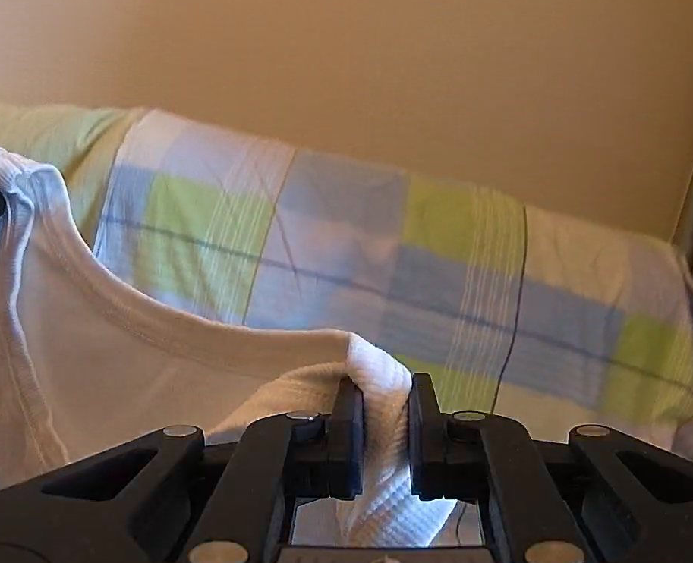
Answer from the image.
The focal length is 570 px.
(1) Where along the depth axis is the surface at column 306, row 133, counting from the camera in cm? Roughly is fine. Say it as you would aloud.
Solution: Ninety-five centimetres
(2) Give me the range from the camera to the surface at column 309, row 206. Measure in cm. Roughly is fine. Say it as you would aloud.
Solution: Seventy centimetres
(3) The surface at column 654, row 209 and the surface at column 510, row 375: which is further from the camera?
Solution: The surface at column 654, row 209
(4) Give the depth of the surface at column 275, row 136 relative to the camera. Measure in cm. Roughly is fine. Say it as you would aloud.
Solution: Ninety-six centimetres
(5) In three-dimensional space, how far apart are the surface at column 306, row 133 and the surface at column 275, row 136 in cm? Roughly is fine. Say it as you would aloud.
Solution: Six centimetres
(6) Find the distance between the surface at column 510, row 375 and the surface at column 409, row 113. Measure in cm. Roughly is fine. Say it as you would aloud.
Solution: Forty-seven centimetres
